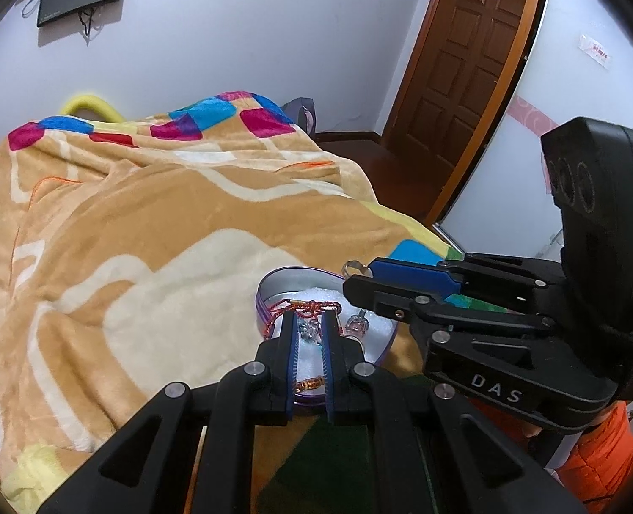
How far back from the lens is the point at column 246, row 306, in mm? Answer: 190 millimeters.
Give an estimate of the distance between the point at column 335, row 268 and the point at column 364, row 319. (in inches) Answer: Looks like 2.7 inches.
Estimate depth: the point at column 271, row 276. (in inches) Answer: Estimated at 7.1 inches.
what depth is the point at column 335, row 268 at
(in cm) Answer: Around 23.0 centimeters.
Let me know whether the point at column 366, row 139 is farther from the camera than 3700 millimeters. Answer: nope
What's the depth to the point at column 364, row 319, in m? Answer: It's roughly 0.171 meters from the lens.
